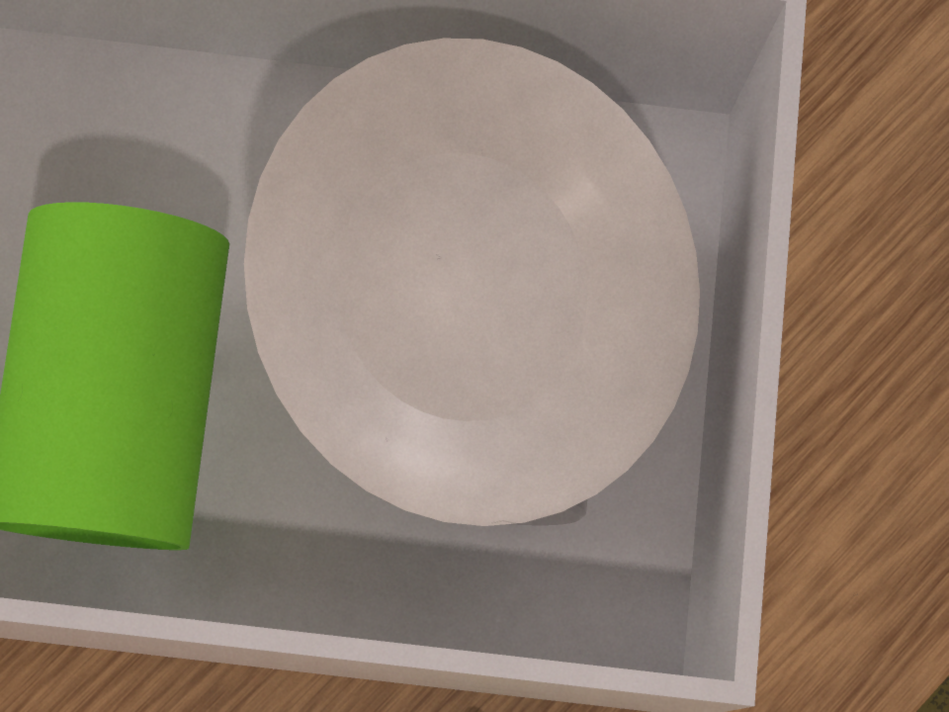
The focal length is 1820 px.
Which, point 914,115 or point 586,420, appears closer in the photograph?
point 586,420

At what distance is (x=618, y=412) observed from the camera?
2.139 feet

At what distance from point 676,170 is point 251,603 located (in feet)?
0.828

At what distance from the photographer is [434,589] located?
72.5 cm

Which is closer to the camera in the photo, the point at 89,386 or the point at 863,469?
the point at 89,386

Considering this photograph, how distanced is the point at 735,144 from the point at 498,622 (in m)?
0.217

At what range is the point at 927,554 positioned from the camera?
29.09 inches

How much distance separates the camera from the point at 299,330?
2.007 ft

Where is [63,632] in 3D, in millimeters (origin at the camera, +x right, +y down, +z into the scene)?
(-142, 96, 629)

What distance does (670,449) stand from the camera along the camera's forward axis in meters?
0.741

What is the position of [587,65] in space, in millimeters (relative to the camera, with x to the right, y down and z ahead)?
(46, -118, 740)

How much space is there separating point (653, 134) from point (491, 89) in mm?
142

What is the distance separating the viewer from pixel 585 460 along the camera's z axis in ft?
2.109

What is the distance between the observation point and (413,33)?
72.7cm

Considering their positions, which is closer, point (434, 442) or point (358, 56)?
point (434, 442)

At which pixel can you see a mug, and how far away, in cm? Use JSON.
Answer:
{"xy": [109, 375], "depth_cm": 62.7}

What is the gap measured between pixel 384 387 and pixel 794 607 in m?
0.210

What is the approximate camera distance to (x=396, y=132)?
638 millimetres
